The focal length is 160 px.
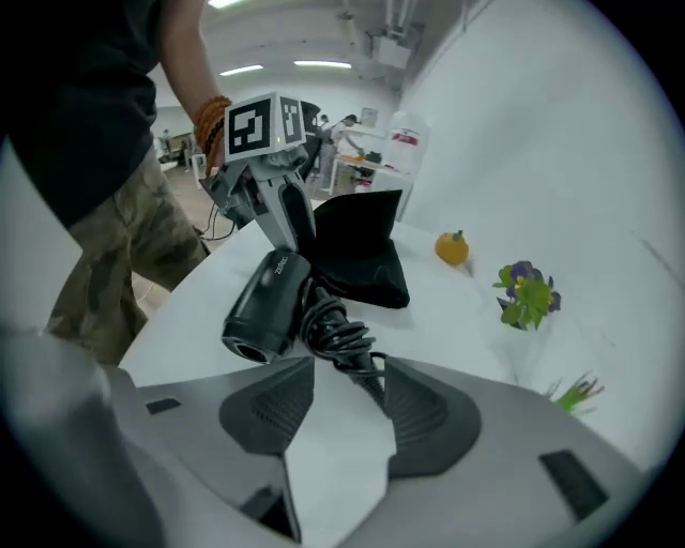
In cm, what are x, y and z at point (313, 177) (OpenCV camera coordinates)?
(-69.8, -219.6, 318.0)

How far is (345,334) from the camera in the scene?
0.14 meters

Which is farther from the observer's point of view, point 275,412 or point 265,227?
point 265,227

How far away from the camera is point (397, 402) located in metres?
0.09

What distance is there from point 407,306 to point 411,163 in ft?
4.18

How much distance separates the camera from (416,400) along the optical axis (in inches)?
2.79

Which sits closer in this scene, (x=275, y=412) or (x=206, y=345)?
(x=275, y=412)

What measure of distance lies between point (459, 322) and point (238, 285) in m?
0.39

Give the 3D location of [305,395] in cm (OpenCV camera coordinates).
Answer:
(-2.8, 8.4, 9.7)

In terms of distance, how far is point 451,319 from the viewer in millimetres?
265

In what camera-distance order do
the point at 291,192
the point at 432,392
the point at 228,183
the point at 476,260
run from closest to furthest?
the point at 432,392
the point at 228,183
the point at 291,192
the point at 476,260

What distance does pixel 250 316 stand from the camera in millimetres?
126

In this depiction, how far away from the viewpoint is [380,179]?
3.700 feet

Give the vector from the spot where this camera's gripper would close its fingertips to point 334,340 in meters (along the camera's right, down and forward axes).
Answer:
(-0.002, 0.004, 0.030)

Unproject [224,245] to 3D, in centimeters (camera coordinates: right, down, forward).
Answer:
(-24.3, -6.3, 27.8)

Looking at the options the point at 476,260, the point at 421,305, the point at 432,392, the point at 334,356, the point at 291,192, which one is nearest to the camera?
the point at 432,392

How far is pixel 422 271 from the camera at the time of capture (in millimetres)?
355

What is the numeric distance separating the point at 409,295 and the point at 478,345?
0.532ft

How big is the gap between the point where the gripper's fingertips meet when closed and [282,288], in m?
0.08

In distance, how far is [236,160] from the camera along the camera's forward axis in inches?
5.29

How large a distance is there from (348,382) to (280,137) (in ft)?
0.91

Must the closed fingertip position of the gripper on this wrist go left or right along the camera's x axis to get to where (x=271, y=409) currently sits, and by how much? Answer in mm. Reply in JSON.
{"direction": "left", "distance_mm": 31}

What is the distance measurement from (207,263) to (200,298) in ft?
0.26

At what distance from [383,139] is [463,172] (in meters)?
5.27

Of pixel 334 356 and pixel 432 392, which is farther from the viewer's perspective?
pixel 334 356

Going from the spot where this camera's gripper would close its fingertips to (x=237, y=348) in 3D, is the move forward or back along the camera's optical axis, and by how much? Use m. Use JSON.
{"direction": "forward", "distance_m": 0.021}

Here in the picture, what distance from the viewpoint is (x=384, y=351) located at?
20.3 cm
